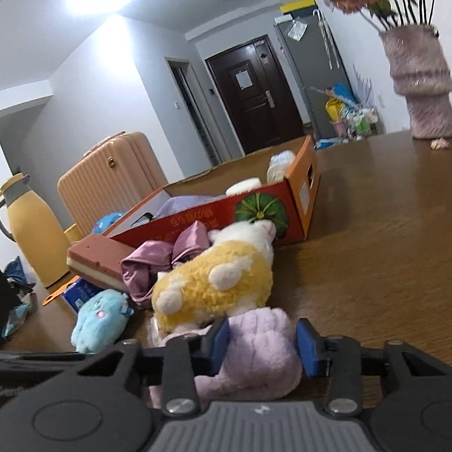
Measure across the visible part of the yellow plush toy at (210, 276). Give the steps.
Real size ~ 10.0 cm
Opposite edges: (152, 296), (273, 257)
Size in pixels = sqrt((273 - 152)**2 + (296 - 257)**2) = 127 px
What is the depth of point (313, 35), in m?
2.113
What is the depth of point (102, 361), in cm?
7.4
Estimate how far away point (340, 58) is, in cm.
222.4
